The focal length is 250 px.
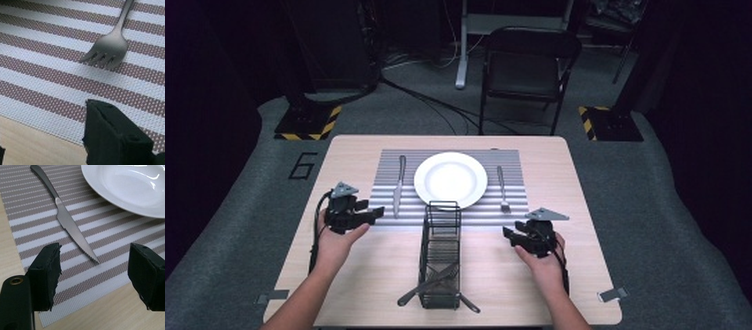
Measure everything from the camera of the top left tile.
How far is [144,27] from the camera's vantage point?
0.689 ft

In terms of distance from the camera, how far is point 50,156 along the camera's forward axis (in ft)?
0.465

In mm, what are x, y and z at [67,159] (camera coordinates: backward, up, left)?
(-141, -44, 8)

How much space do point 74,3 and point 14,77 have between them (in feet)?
0.305

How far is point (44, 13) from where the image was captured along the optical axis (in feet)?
0.729

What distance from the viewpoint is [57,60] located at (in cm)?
18.8

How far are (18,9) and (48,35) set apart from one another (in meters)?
0.046

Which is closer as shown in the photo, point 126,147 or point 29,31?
point 126,147

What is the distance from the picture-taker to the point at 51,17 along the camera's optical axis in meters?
0.218

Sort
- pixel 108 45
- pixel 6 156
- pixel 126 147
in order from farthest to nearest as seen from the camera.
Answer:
pixel 108 45 → pixel 6 156 → pixel 126 147

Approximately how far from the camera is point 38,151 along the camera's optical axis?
0.469 feet

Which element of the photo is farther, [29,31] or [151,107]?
[29,31]

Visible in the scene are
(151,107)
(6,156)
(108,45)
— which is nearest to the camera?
(6,156)

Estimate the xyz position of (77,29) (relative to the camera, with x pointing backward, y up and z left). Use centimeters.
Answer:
(-20.9, 4.2, 0.5)

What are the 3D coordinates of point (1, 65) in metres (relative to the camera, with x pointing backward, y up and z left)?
(-0.184, 0.014, 0.061)

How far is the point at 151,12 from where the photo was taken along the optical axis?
0.724ft

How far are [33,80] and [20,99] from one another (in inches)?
0.74

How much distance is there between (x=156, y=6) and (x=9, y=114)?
0.485 feet

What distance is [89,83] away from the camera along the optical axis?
175 mm

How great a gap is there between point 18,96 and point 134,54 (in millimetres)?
86

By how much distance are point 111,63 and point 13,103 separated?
72mm

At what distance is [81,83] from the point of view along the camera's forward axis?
0.175 meters
